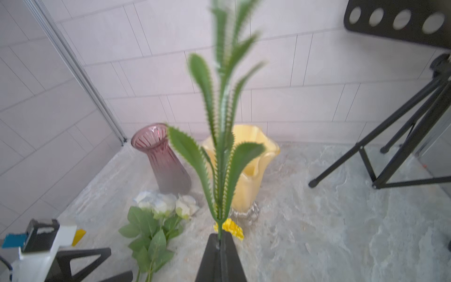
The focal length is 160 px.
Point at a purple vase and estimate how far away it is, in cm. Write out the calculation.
Location: (149, 140)
Edge pixels: (145, 127), (176, 194)
Apparent span = √((176 − 145)² + (194 − 127)²) = 74 px
Actual span ≈ 21.8 cm
Distance from the camera = focal length × actual span ÷ apparent span = 160 × 21.8 ÷ 74 = 47.1 cm
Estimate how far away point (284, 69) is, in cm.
48.0
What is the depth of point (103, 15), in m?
0.507
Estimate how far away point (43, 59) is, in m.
0.546
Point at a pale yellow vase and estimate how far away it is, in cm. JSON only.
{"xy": [248, 133], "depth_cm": 34.5}
